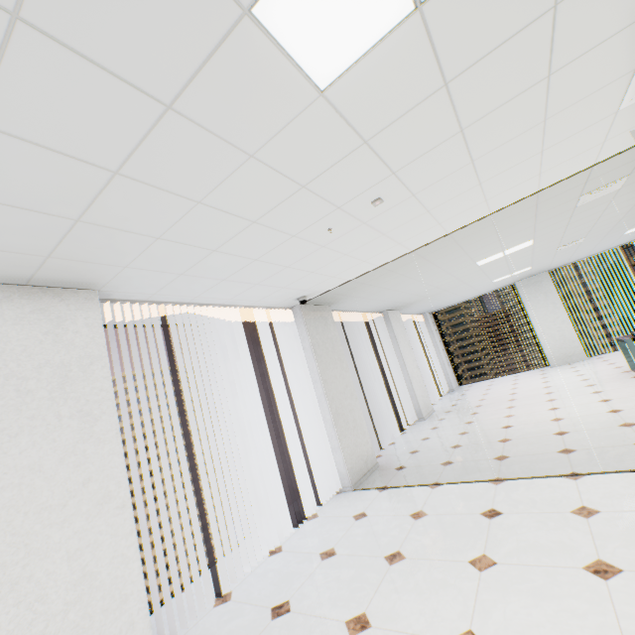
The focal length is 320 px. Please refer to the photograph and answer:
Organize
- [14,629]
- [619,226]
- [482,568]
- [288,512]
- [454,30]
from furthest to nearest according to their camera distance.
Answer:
1. [619,226]
2. [288,512]
3. [482,568]
4. [14,629]
5. [454,30]

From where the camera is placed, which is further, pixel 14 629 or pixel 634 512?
pixel 634 512

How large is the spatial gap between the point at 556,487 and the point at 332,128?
392 centimetres

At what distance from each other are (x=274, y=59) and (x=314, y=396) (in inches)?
178

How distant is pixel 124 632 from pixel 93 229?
274cm

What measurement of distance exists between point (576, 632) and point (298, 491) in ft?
13.1

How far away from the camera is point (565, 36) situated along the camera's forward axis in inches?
64.0

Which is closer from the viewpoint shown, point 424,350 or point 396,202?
point 396,202

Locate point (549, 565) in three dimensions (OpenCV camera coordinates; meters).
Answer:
(1.65, 1.76, 2.26)

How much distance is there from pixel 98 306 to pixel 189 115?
2.06 metres

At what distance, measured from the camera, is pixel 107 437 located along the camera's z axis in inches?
98.7

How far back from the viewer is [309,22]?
1.22 metres

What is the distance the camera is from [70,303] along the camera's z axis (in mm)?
2625

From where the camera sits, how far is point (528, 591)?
2094 mm

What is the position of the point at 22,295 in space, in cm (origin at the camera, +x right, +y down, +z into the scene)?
(-222, -17, 238)

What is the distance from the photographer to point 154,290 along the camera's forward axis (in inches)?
124

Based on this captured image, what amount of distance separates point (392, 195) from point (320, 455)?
4.08m

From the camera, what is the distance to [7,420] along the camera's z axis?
6.87 ft

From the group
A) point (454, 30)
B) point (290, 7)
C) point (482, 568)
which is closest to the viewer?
point (290, 7)

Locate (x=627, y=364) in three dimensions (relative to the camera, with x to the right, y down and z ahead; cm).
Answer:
(742, 113, 760)

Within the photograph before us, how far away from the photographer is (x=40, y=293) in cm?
248

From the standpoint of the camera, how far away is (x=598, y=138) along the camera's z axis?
277 centimetres
